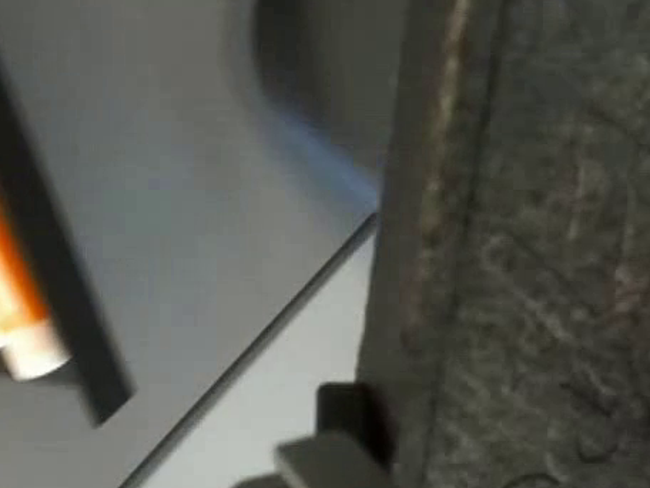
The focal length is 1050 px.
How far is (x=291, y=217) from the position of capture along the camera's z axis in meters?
0.464

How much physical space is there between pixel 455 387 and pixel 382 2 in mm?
263

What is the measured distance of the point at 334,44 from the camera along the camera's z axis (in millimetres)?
402

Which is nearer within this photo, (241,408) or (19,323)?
(19,323)

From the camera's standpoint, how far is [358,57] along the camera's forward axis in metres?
0.399

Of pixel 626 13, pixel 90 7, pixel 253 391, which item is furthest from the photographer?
pixel 253 391

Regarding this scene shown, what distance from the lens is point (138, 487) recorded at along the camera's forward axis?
50.2 centimetres

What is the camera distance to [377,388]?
151 millimetres

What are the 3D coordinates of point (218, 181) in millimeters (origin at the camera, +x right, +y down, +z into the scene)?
(-46, -26, 451)

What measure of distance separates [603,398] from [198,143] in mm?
317

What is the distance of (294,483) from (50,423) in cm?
34.6

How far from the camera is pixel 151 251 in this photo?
1.474ft

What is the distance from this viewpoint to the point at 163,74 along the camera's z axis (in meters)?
0.427

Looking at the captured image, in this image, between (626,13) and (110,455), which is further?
(110,455)

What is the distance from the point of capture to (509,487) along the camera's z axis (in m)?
0.150

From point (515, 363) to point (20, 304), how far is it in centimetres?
19.8

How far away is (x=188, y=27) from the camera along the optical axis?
422mm

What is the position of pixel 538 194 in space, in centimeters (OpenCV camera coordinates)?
(2.7, -0.6, 13.3)

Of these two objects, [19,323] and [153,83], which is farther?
[153,83]

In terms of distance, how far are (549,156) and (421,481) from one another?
5.0 centimetres

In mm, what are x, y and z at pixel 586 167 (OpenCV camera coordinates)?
(33, -10, 132)

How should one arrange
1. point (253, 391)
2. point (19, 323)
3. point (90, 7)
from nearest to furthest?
point (19, 323) → point (90, 7) → point (253, 391)

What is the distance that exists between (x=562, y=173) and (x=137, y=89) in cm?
31.6
